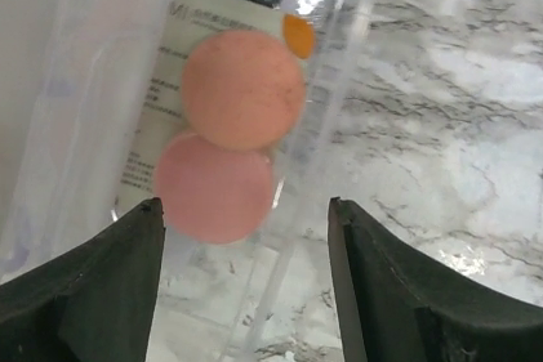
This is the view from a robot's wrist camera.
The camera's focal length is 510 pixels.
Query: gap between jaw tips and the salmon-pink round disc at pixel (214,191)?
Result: Approx. 7.6 cm.
